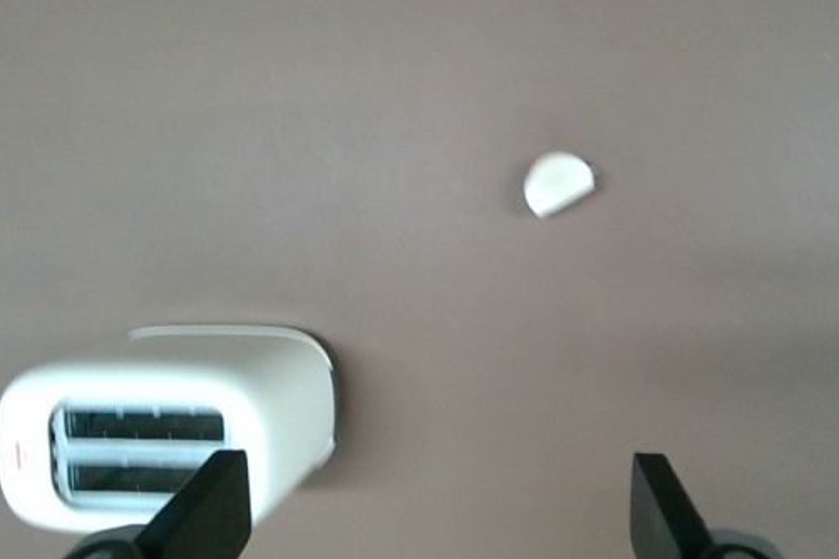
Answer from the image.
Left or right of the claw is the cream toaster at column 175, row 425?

left

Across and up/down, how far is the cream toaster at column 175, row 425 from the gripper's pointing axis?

left 228 millimeters / down 106 millimeters

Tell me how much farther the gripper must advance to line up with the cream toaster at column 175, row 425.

328 millimeters

